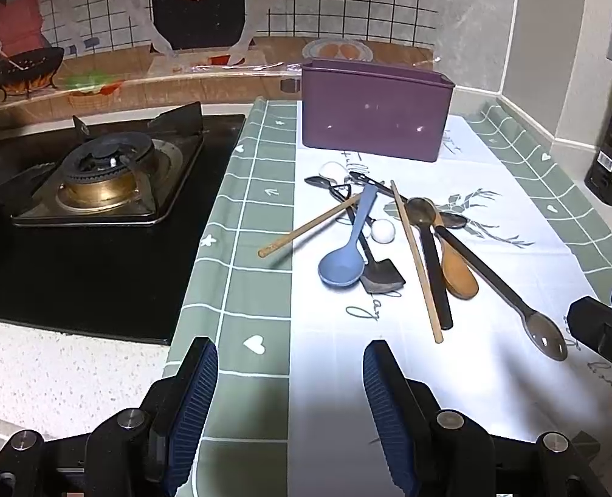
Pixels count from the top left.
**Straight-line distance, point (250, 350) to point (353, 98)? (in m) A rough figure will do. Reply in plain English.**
The segment joining point (250, 350) and point (353, 98) has a length of 0.32 m.

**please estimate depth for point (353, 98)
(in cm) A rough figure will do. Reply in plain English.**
Along the camera's viewing axis, point (353, 98) is 43 cm out.

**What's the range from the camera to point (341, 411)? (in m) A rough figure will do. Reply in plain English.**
Along the camera's viewing axis, point (341, 411) is 0.21 m out.

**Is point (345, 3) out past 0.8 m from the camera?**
nope

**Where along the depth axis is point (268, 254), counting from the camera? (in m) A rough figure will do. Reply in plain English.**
The range from the camera to point (268, 254) is 0.31 m.

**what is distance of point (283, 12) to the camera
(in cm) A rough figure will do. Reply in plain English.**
From the viewpoint of this photo, point (283, 12) is 52 cm away.

